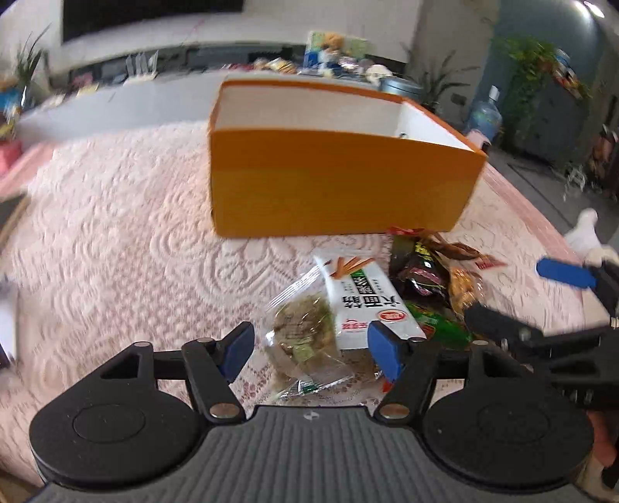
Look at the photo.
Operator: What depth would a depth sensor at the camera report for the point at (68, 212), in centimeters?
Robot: 27.1
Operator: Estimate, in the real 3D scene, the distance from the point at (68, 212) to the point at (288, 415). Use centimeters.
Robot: 38.8
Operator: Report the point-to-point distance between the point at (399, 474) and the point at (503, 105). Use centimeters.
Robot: 298.2
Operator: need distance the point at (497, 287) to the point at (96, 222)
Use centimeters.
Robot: 48.0
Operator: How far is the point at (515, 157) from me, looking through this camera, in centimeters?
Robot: 212.4
